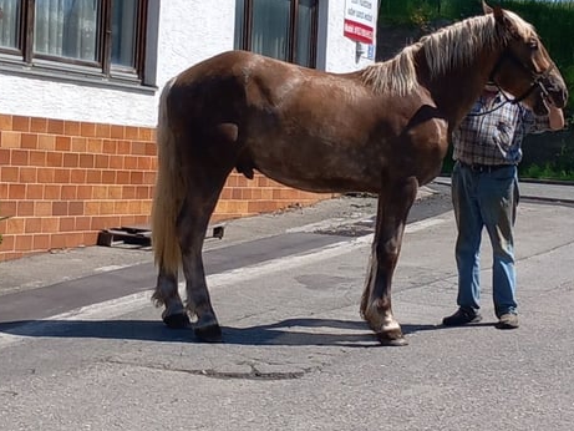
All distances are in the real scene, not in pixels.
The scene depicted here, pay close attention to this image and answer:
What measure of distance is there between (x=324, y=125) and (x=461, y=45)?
118 cm

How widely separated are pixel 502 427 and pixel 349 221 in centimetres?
760

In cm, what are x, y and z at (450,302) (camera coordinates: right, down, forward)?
(132, 70, 857)

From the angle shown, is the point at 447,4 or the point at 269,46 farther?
the point at 447,4

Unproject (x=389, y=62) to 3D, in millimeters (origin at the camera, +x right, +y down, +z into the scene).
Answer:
(723, -1082, 7499)

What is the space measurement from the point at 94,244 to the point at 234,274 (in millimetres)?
1831

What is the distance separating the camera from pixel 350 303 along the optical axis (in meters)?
8.36

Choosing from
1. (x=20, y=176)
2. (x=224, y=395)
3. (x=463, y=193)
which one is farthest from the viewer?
(x=20, y=176)

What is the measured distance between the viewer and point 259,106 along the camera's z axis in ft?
23.3

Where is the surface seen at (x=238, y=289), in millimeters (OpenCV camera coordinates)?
(-395, 606, 8735)

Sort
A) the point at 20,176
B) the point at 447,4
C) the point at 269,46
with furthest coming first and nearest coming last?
the point at 447,4, the point at 269,46, the point at 20,176

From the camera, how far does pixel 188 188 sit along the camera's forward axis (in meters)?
7.18

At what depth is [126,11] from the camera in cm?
1123

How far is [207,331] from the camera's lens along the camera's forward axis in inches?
272

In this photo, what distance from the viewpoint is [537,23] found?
2641 cm

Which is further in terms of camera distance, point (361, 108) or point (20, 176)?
point (20, 176)

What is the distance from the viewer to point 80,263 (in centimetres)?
958

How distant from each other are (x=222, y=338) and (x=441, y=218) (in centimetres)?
649

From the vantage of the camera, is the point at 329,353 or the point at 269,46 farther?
the point at 269,46

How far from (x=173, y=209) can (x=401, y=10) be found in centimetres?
1940

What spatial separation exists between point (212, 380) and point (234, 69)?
2.23 metres

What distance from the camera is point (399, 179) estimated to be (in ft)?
23.7

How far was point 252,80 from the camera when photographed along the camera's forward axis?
7107 millimetres
